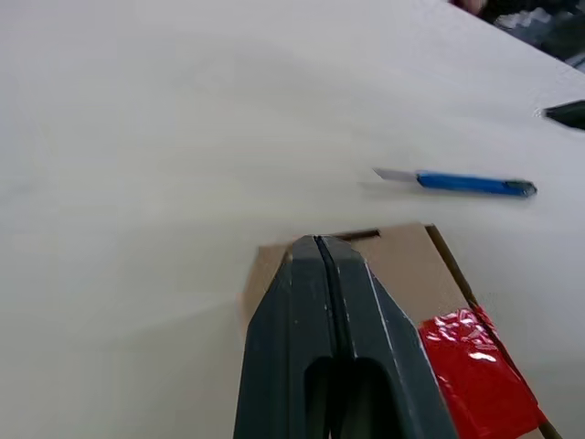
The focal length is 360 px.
Prompt: How far away does point [281, 289] sit from the point where this was shot? A rough figure will do.
Response: 3 in

Prompt: how about point [294, 262], is it farther than 1.8 in from the camera
Response: yes

Prompt: Which of these is closer to the viewer: point [405, 173] or point [295, 324]?
Response: point [295, 324]

Prompt: Point [404, 324] from point [294, 262], distance? A rough figure will do.
Response: 1 in

